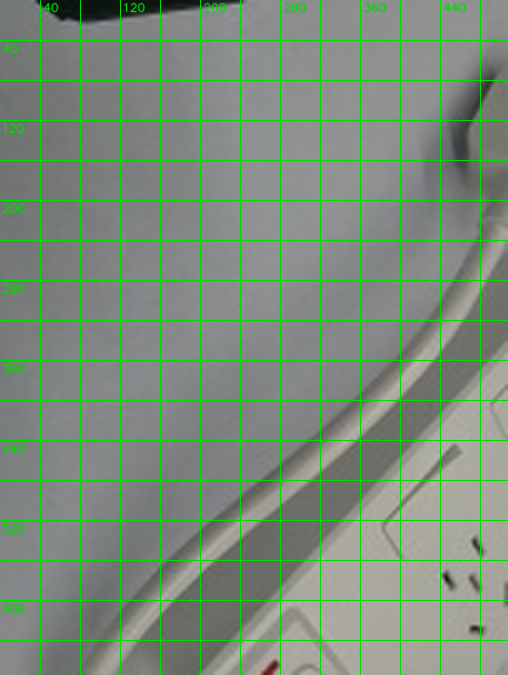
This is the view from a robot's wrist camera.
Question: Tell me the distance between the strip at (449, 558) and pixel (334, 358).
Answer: about 6.2 centimeters

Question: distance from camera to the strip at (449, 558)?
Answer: about 20.6 centimeters

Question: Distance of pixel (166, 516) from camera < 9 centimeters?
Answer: no

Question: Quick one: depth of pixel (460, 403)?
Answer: about 19.8 centimeters

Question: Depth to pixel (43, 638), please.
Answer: about 17.2 centimeters

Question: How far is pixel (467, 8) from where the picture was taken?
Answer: about 20.7 centimeters

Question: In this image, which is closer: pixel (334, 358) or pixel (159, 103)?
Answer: pixel (159, 103)

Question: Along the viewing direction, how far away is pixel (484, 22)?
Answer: about 21.1 centimeters

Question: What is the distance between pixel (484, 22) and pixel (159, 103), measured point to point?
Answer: about 10.4 centimeters

